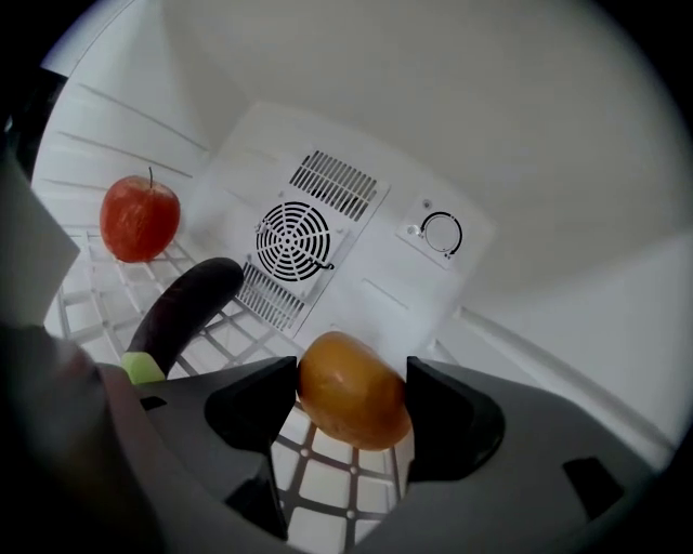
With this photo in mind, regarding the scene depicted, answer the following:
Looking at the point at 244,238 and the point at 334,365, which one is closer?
the point at 334,365

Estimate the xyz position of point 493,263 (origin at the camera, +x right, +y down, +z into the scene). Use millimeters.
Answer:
(134, -12, 121)

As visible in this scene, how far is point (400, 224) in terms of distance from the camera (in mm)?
152

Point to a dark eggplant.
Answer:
(183, 313)

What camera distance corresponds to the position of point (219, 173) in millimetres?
166

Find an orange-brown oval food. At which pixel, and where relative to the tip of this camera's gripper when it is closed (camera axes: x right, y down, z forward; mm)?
(350,388), offset (9, 7, -28)

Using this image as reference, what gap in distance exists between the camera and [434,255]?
150 millimetres

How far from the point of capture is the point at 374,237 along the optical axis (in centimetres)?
15.6

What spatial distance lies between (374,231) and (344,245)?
0.032m

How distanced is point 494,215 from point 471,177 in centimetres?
4.5

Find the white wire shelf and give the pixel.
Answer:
(324, 509)

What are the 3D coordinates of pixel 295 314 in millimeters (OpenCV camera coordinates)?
(-57, 41, 173)

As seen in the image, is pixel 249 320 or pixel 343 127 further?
pixel 249 320

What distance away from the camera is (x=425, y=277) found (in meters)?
0.153

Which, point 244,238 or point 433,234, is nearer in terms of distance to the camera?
point 433,234

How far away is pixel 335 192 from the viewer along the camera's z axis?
0.508ft

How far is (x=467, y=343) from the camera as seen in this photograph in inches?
4.21

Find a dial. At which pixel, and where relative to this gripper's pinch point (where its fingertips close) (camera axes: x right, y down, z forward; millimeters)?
(442, 234), offset (102, -95, 41)

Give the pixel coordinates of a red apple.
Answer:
(140, 218)

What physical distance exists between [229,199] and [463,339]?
0.952ft

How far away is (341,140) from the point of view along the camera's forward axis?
14.7 centimetres

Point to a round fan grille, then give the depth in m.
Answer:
[295,236], 0.155 m

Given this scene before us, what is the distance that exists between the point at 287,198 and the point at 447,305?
20.1 centimetres
